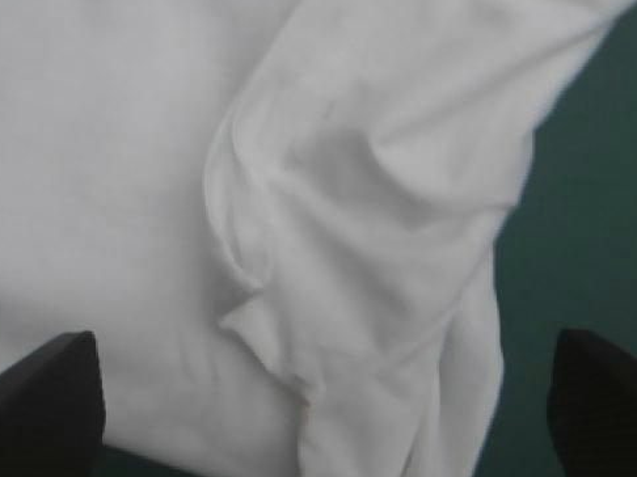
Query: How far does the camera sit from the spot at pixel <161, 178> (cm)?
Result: 21.3 cm
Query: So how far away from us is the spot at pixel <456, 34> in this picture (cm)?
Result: 20.0 cm
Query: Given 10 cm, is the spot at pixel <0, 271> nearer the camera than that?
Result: No
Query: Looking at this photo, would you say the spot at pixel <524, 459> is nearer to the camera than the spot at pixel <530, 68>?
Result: No
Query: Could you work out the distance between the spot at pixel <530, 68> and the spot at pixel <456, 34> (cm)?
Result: 2.6 cm
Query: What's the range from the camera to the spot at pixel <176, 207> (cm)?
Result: 21.3 cm
